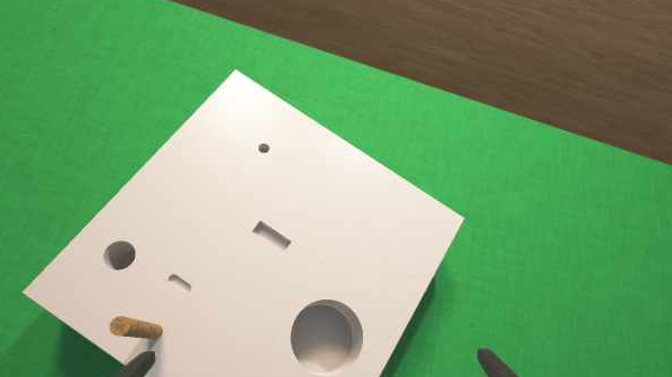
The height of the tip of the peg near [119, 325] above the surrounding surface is 6.7 cm.
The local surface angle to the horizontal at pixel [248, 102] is 0°.
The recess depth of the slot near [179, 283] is 0.4 cm.
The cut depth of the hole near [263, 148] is 0.8 cm.
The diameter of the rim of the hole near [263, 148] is 0.9 cm.
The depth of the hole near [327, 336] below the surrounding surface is 3.8 cm.
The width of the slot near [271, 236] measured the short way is 1.0 cm.
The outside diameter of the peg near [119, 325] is 0.9 cm.
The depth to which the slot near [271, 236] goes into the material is 0.7 cm.
